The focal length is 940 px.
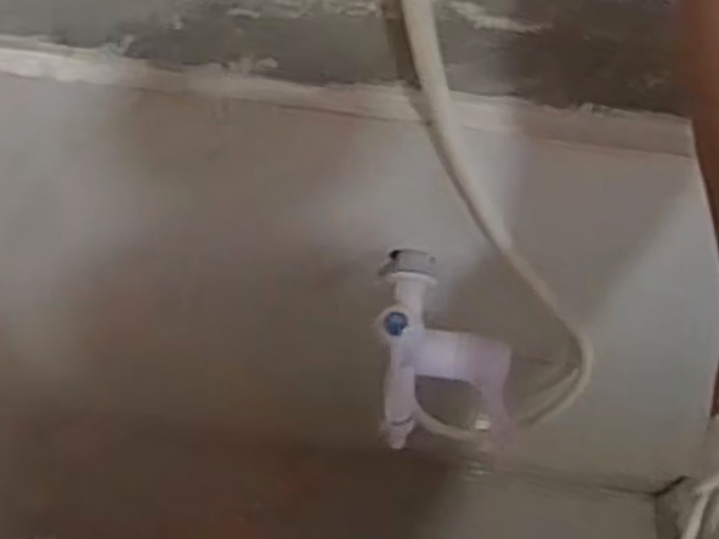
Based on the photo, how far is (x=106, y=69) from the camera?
56.3 centimetres

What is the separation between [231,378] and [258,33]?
1097 mm

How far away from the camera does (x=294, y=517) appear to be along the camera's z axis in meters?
1.546

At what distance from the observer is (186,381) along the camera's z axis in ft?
5.119

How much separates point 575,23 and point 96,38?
0.868ft

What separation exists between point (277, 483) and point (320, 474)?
0.250 ft

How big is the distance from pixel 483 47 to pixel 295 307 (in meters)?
1.044

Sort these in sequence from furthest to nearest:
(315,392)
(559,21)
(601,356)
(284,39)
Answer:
(315,392) > (601,356) > (284,39) > (559,21)

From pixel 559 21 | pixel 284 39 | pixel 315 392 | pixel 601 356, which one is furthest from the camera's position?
pixel 315 392

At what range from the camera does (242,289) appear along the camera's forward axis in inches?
60.28

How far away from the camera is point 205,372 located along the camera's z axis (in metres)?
1.558

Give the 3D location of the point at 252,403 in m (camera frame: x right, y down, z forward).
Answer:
(-0.177, 0.221, 1.550)

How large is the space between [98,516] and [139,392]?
8.44 inches

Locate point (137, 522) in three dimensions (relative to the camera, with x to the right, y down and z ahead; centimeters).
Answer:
(-36.6, 41.8, 155.9)

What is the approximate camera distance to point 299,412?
5.019 ft

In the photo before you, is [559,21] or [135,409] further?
[135,409]

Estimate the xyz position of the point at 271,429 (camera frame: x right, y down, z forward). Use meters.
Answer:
(-0.144, 0.262, 1.546)

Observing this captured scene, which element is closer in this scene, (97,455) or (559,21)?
(559,21)

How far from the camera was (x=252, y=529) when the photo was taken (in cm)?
155.6

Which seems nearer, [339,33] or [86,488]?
[339,33]

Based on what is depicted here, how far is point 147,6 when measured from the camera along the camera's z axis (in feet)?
1.639

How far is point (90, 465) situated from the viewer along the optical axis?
1.560 meters

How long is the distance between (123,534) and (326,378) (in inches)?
16.82
